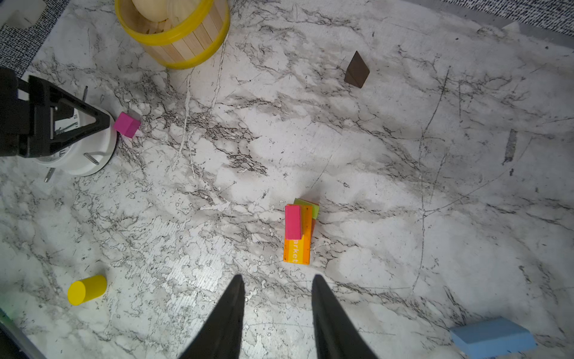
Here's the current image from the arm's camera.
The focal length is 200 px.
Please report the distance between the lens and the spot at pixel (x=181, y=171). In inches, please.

12.5

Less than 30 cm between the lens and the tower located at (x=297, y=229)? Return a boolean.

True

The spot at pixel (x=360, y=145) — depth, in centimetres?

28.0

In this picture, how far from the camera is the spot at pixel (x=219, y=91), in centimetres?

33.0

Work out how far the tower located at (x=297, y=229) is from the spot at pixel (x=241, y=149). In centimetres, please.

16.4

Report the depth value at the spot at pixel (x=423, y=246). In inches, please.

9.8

